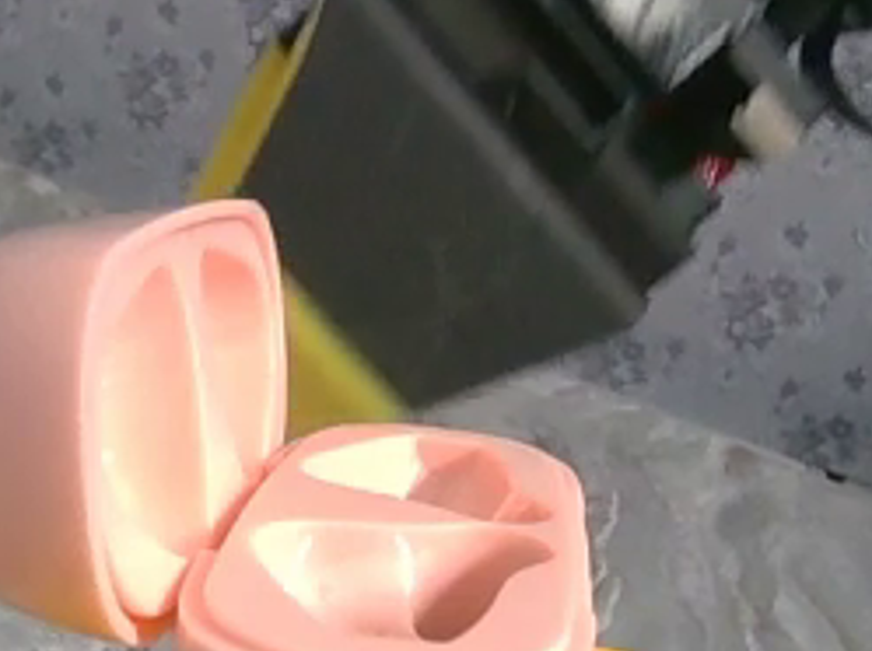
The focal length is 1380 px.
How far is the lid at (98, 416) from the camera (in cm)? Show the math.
Real span ≈ 1.9 cm
Opposite edges: (71, 225), (130, 638)
Span in the image = √((130 − 71)² + (638 − 225)²) = 417 px
Depth = focal length × real span ÷ span in the image = 1380 × 1.9 ÷ 417 = 6.3 cm
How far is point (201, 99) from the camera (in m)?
0.75
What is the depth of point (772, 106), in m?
0.17
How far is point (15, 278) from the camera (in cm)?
6.1
